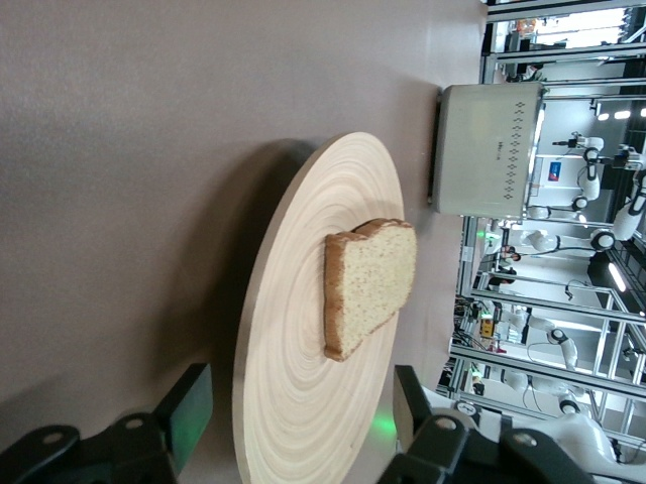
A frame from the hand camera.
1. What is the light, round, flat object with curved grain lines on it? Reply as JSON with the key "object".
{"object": "wooden plate"}
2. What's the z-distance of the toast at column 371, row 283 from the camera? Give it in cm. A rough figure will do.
Approx. 37 cm
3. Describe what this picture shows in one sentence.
A slice of bread sits on a round wooden plate between the dark jaws of a gripper, with a pale box-shaped appliance nearby and white robot arms on metal frames in the background.
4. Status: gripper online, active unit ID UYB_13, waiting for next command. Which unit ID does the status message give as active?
UYB_13
